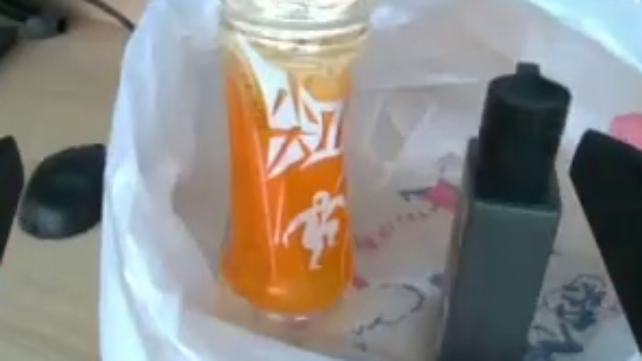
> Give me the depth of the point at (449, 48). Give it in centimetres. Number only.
43.4
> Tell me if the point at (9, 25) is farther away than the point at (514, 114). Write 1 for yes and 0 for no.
1
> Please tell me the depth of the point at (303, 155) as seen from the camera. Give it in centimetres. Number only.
30.1
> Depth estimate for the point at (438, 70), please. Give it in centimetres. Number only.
46.1
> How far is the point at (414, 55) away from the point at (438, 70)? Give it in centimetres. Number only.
2.1
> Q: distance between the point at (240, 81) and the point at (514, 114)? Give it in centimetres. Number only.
10.8
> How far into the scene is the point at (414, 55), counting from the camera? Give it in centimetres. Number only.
44.9
